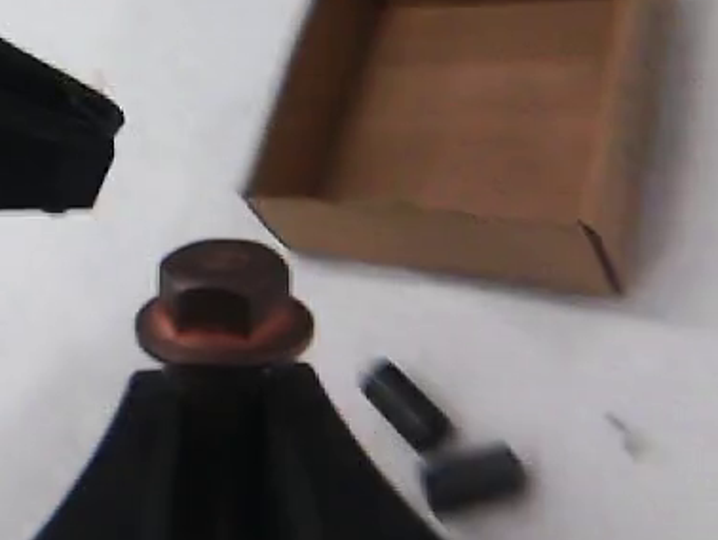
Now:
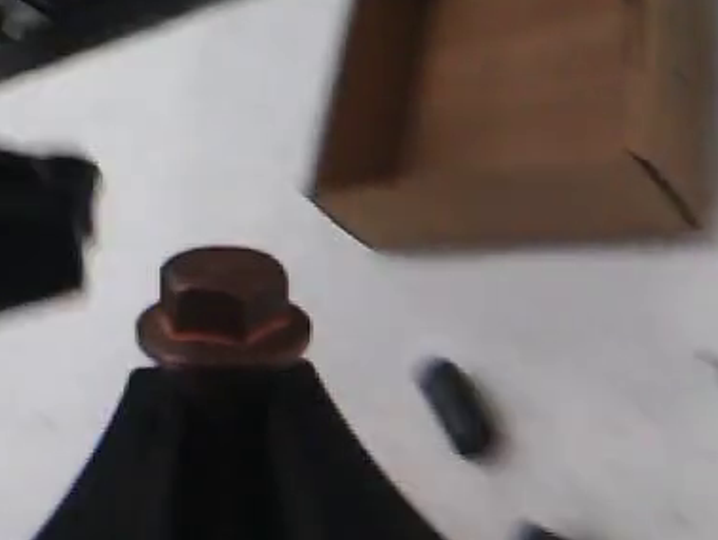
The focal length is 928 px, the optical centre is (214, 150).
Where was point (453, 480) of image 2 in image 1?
out of view
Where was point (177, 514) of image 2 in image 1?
on the gripper
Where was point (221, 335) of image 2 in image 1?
moved
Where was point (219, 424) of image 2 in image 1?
on the gripper
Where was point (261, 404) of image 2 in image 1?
on the gripper
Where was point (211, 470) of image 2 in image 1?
on the gripper
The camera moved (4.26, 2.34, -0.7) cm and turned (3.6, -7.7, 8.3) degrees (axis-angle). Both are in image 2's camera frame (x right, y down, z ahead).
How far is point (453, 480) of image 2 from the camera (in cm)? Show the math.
In image 1: out of view, so can't triangulate
Depth ≈ 34.7 cm
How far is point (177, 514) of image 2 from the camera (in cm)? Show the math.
In image 1: it moves with the camera, so can't triangulate
Depth ≈ 8.9 cm
